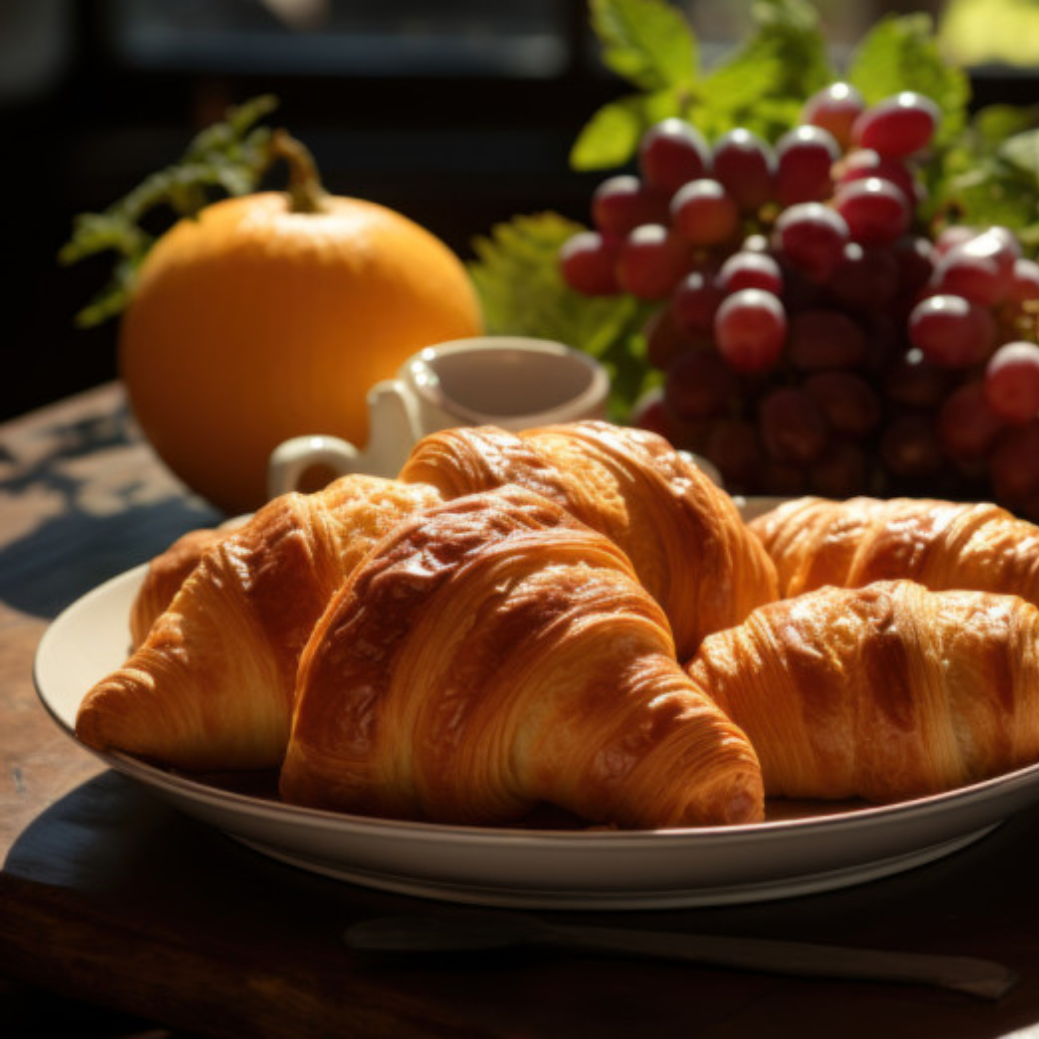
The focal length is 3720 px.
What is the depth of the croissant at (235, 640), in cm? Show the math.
Edge pixels: (359, 475), (180, 768)
Physical size ≈ 8.6 cm
Size in the image = sqrt((359 - 180)^2 + (768 - 475)^2) = 343 px
Depth = focal length * physical size / size in the image = 3720 * 8.6 / 343 = 93.3 cm
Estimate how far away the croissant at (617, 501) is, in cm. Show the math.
Edge pixels: (440, 431), (739, 623)
Physical size ≈ 9.2 cm
Size in the image = sqrt((739 - 440)^2 + (623 - 431)^2) = 355 px
Depth = focal length * physical size / size in the image = 3720 * 9.2 / 355 = 96.4 cm
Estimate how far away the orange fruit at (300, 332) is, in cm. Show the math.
Edge pixels: (142, 431), (446, 245)
Physical size ≈ 11.6 cm
Size in the image = sqrt((446 - 142)^2 + (431 - 245)^2) = 356 px
Depth = focal length * physical size / size in the image = 3720 * 11.6 / 356 = 121.2 cm
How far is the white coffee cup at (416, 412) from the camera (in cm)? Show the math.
Edge pixels: (268, 463), (604, 366)
Physical size ≈ 10.8 cm
Size in the image = sqrt((604 - 268)^2 + (463 - 366)^2) = 350 px
Depth = focal length * physical size / size in the image = 3720 * 10.8 / 350 = 114.8 cm
